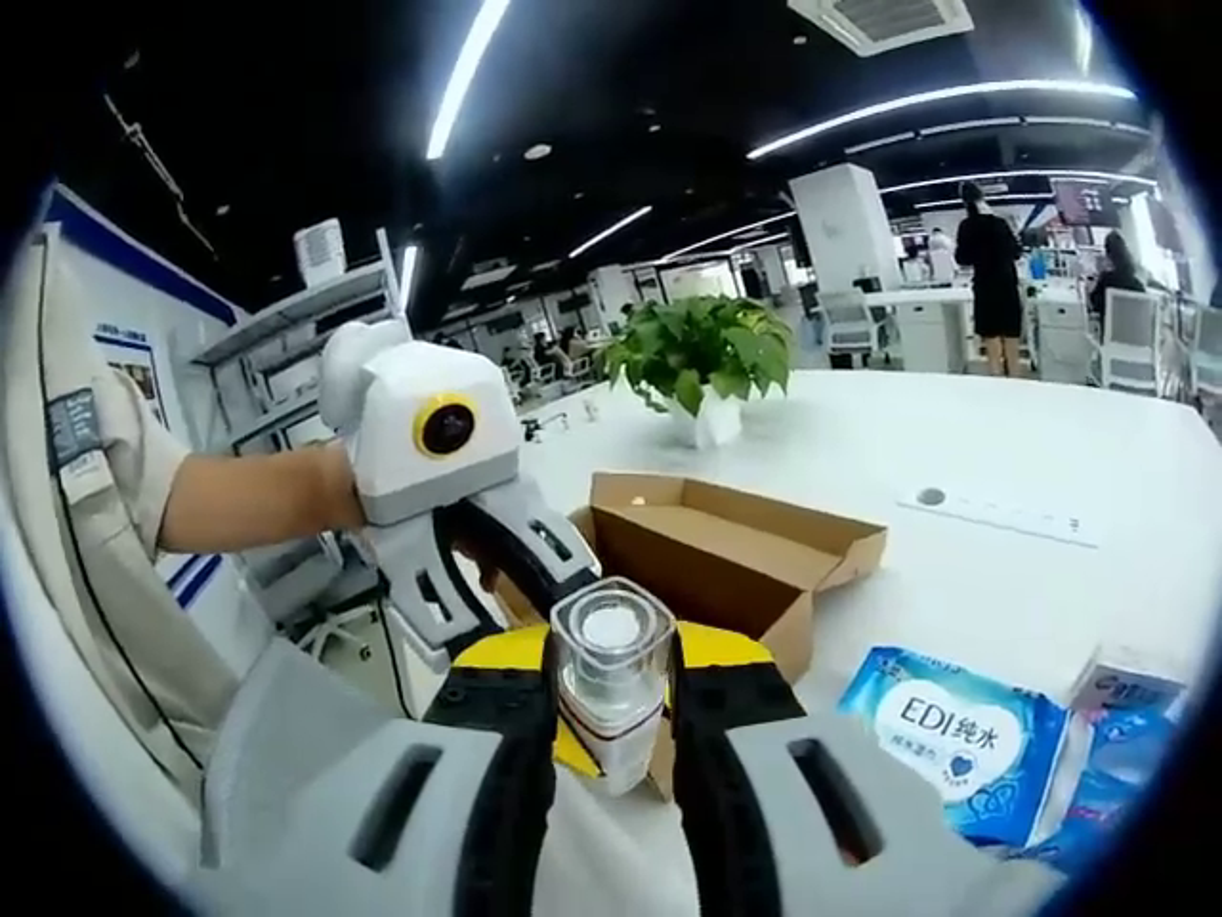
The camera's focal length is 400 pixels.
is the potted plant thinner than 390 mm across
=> yep
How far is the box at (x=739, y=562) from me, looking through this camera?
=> That's 288 mm.
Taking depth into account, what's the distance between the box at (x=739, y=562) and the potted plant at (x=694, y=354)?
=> The distance is about 457 mm.
